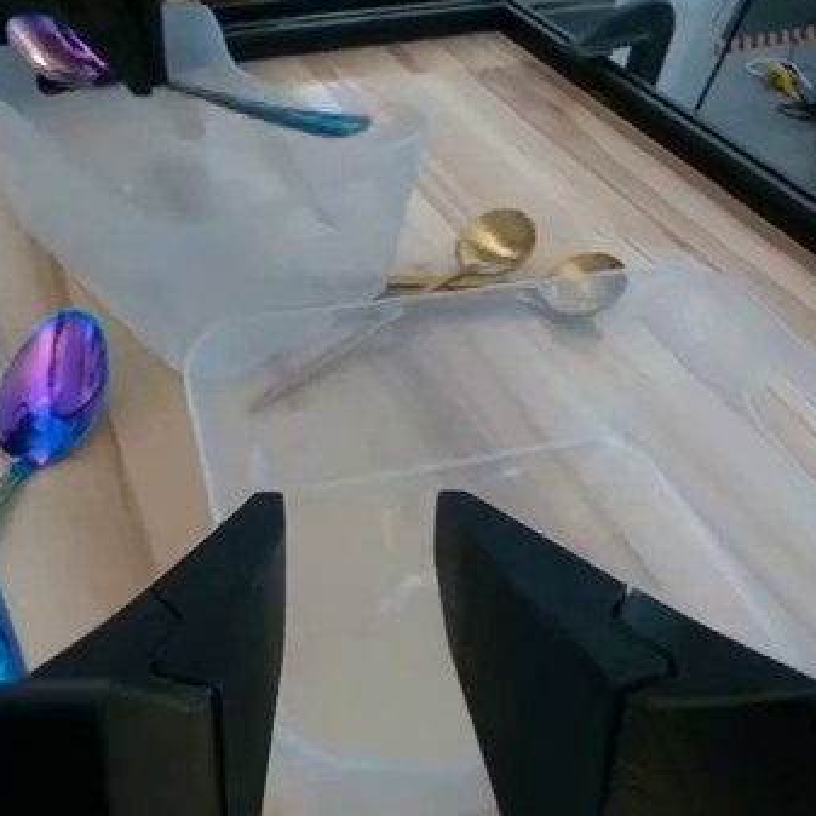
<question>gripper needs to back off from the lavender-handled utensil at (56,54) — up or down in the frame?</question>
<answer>Down</answer>
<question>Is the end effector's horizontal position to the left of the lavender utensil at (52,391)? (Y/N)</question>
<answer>N</answer>
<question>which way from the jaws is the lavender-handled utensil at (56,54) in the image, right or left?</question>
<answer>Left</answer>
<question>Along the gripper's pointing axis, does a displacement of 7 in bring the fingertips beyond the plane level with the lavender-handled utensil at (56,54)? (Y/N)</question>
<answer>N</answer>
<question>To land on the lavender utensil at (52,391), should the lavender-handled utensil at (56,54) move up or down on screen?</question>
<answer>Down</answer>
